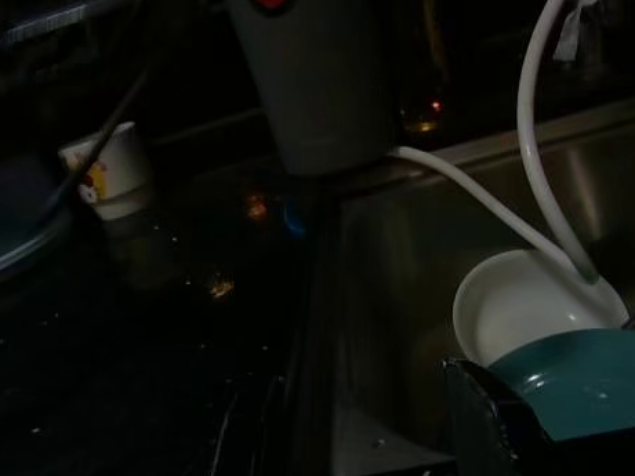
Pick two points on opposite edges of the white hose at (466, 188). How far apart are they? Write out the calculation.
Actual size ≈ 15.7 cm
Opposite edges: (401, 146), (562, 251)
Size in pixels = √((562 − 401)² + (251 − 146)²) = 192 px
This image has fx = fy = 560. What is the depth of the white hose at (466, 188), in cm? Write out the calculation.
Depth = focal length × actual size / size in pixels = 560 × 15.7 / 192 = 45.8 cm
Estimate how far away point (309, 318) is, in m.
0.31
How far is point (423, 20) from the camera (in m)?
0.50
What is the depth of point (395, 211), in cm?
48.0
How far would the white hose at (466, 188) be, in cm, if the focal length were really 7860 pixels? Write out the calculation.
Depth = focal length × actual size / size in pixels = 7860 × 15.7 / 192 = 642.7 cm
